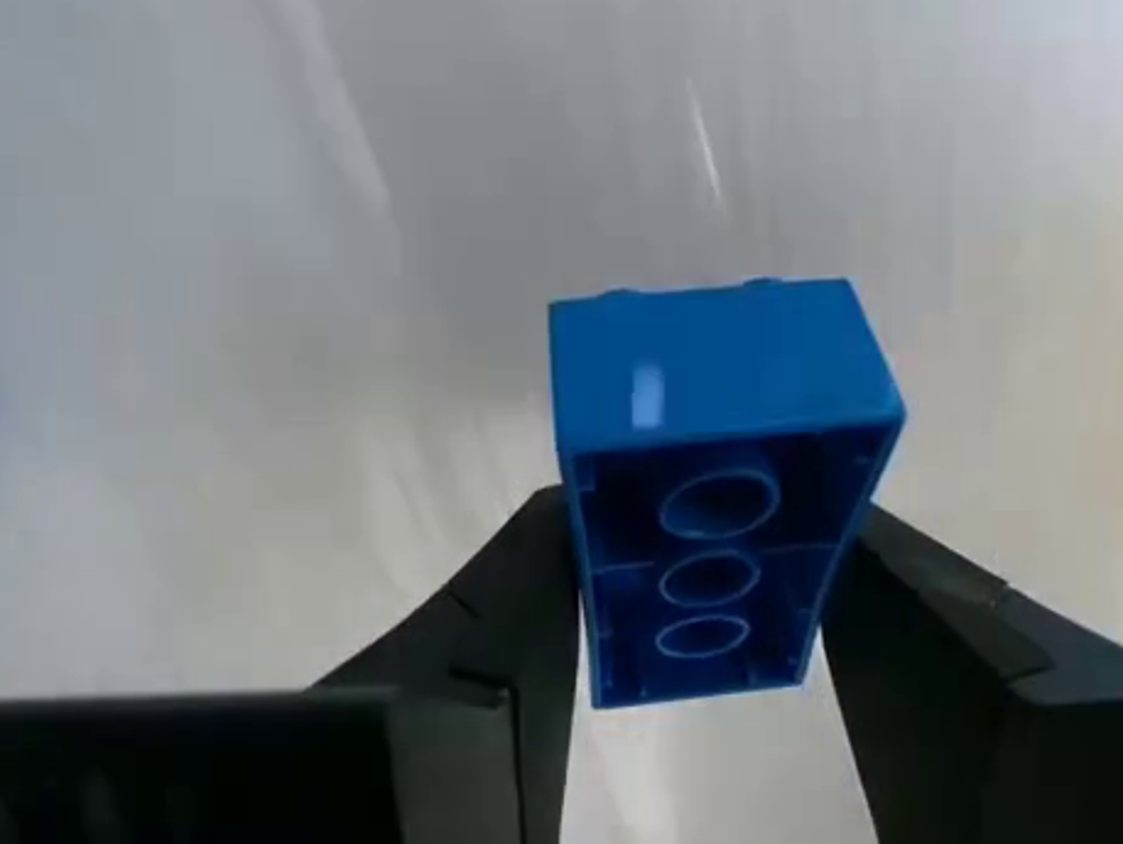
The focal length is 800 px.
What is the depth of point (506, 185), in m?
0.118
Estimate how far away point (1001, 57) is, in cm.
12.1
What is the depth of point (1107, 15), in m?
0.121
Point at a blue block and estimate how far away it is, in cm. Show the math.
Pixel: (729, 413)
Endpoints: (571, 504), (880, 470)
Apparent size = √((880 - 571)² + (504 - 470)²) = 311 px
True size ≈ 2.8 cm
Distance from the camera = focal length · true size / apparent size = 800 · 2.8 / 311 = 7.2 cm
